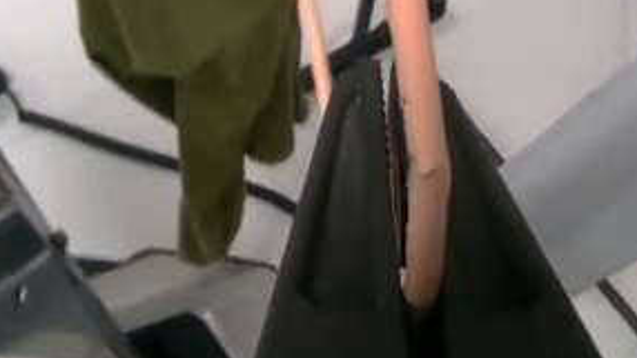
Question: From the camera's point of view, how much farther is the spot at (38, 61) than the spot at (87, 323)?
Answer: 0.81 m

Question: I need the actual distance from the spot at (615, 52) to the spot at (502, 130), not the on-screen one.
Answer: 0.29 m

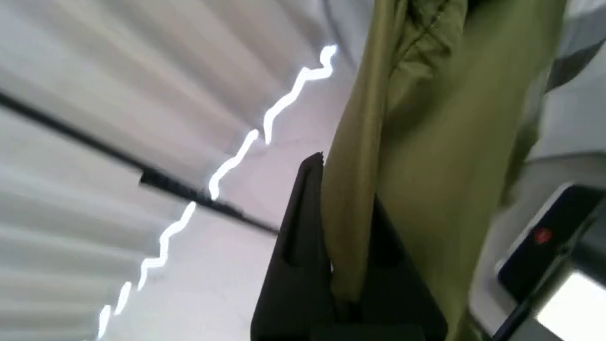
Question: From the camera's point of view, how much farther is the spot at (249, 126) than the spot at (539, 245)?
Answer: 0.86 m

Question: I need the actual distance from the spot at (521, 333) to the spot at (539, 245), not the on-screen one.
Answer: 0.52 m

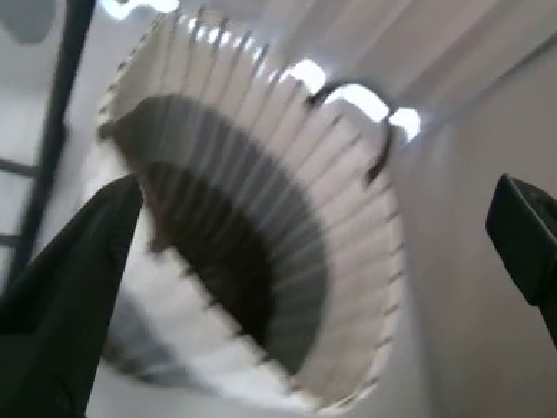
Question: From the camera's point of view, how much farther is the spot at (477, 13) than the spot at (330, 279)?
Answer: 0.53 m

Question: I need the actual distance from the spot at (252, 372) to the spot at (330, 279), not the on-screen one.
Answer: 0.26 m

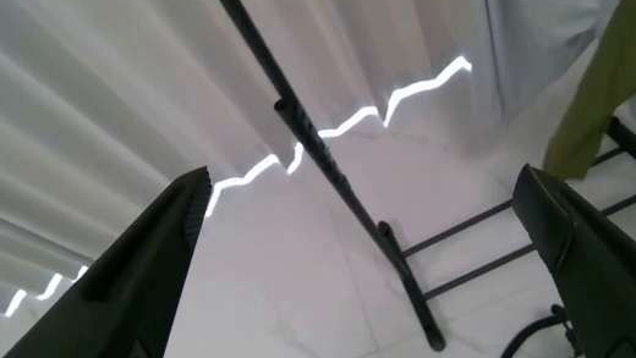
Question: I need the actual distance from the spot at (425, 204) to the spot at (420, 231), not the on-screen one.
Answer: 0.09 m

